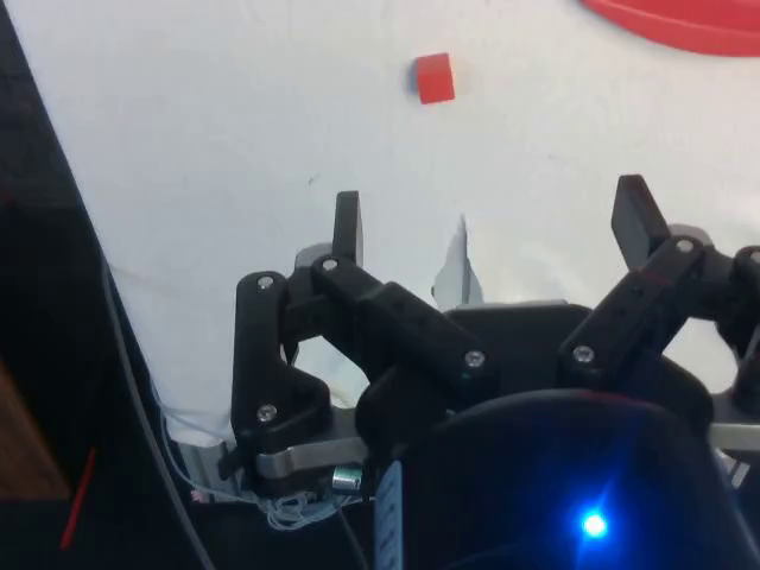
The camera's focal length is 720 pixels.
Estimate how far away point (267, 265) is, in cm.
77.5
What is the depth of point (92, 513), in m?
1.116
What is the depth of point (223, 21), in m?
0.595
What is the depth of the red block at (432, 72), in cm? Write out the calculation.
Physical span ≈ 3.7 cm
Endpoints: (430, 56), (438, 101)
Span in pixels = √((438 - 430)² + (101 - 56)²) = 46 px
Depth = focal length × physical span / span in pixels = 720 × 3.7 / 46 = 57.9 cm
